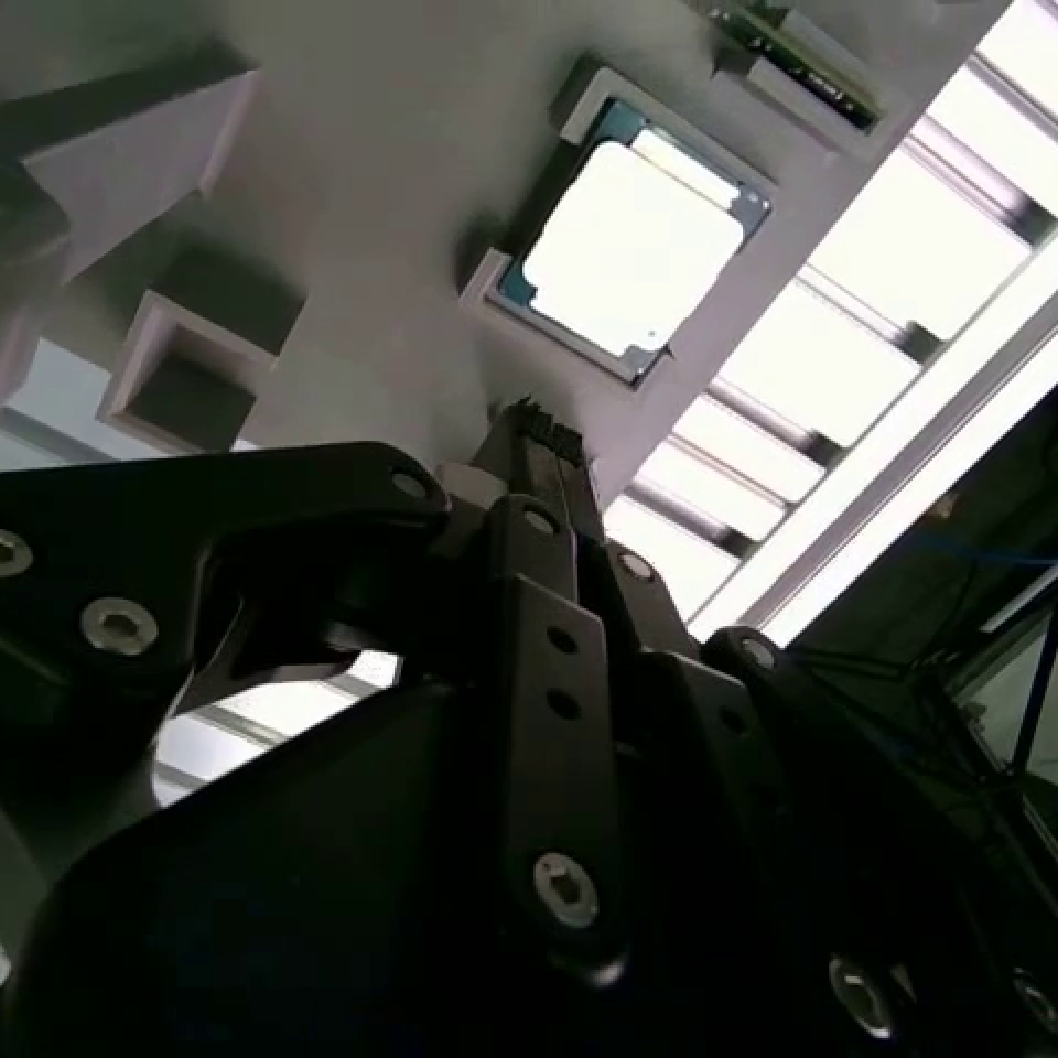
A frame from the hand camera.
Operator: The cpu — how wide is it in reality?
Options: 44 millimeters | 21 millimeters
Robot: 44 millimeters
